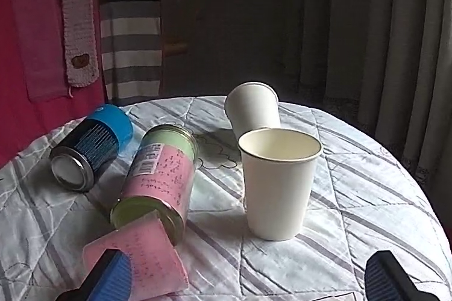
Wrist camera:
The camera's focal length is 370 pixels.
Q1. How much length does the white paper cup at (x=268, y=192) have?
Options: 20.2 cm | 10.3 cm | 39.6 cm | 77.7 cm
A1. 10.3 cm

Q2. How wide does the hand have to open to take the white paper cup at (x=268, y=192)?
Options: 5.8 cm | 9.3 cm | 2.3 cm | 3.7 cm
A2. 5.8 cm

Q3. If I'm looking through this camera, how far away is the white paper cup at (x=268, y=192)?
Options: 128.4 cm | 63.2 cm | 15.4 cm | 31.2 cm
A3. 31.2 cm

